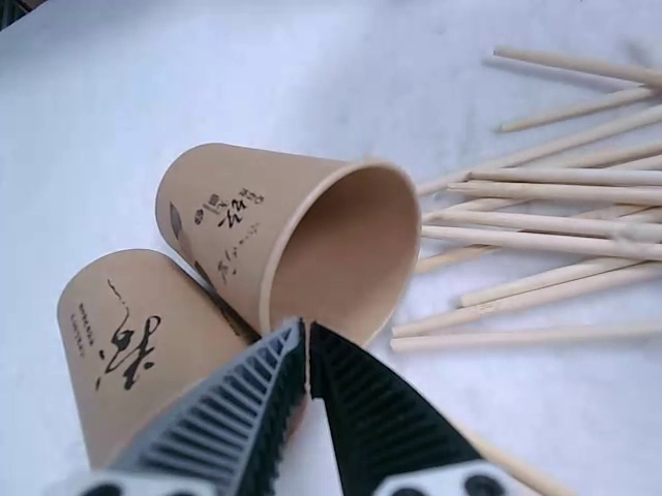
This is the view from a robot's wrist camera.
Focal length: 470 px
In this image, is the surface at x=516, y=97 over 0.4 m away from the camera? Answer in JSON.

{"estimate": false}

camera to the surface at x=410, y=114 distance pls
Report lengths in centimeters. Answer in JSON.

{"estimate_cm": 22.5}

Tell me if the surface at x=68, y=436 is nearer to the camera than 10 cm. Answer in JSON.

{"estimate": false}

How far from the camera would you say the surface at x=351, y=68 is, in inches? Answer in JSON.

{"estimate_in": 9.8}

